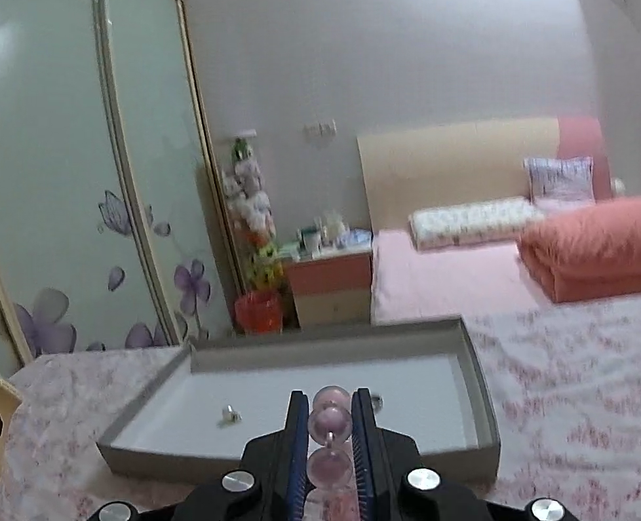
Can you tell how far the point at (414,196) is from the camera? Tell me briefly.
The point at (414,196) is at a depth of 2.20 metres.
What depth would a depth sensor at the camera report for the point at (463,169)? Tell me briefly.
The camera depth at the point at (463,169) is 2.11 metres.
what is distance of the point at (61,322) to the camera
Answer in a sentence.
The estimated depth of the point at (61,322) from the camera is 1.13 metres.
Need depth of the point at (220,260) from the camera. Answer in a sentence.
The z-distance from the camera to the point at (220,260) is 2.35 metres.
